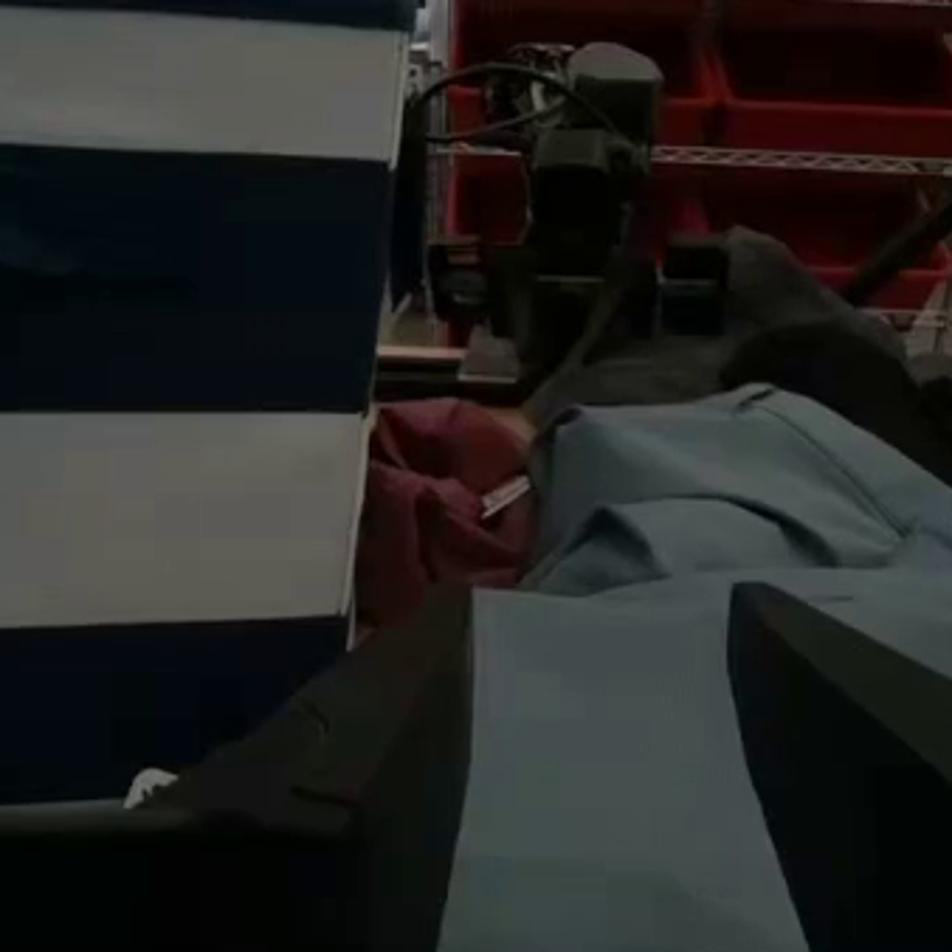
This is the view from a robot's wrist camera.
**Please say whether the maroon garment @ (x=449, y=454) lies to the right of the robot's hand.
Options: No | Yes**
No

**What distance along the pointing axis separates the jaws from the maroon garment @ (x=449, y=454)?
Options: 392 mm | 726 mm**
392 mm

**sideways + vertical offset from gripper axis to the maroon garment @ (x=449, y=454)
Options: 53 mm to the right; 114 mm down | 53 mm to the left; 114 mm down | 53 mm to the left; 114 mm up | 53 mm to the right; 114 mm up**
53 mm to the left; 114 mm down

